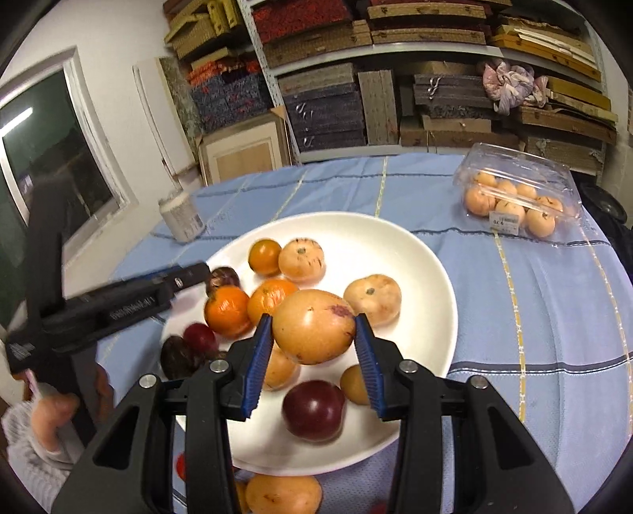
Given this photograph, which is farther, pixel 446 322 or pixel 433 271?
pixel 433 271

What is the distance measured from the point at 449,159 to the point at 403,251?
0.305 metres

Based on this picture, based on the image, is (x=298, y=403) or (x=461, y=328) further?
(x=461, y=328)

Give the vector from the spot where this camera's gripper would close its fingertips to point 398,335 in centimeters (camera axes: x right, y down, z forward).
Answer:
(6.5, 2.1, 4.4)

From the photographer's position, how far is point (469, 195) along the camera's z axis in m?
0.255

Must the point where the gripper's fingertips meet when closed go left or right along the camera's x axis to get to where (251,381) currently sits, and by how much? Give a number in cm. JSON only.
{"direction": "left", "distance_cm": 2.2}

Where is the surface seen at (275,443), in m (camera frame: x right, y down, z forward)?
(-0.025, 0.122, 0.127)

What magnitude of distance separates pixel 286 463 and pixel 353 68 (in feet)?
4.292

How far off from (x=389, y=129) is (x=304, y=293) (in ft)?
3.929

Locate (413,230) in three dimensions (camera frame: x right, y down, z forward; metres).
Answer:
(0.118, -0.035, 0.268)

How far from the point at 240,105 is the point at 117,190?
88.0 centimetres

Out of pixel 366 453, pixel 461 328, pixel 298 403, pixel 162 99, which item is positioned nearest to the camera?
pixel 366 453

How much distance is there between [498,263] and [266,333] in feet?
0.767

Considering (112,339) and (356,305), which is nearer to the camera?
(356,305)

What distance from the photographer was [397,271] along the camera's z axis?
0.210 m

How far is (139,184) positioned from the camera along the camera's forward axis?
107.5cm

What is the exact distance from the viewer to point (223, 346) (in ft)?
0.673

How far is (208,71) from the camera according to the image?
1072 mm

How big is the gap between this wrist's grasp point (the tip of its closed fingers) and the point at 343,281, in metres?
0.108

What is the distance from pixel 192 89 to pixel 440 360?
1808 millimetres

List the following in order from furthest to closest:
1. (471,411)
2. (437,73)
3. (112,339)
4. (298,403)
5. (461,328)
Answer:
(437,73) > (112,339) > (461,328) > (298,403) > (471,411)

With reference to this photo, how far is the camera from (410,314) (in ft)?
0.586

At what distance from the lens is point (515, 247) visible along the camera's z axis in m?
0.202

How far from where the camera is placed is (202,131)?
1.368 meters

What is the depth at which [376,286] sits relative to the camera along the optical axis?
0.577 ft

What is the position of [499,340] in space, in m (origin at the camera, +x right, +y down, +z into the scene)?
(0.151, 0.064, 0.145)

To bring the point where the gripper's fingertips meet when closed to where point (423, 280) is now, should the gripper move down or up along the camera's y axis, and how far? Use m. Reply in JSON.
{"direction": "up", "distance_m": 0.020}
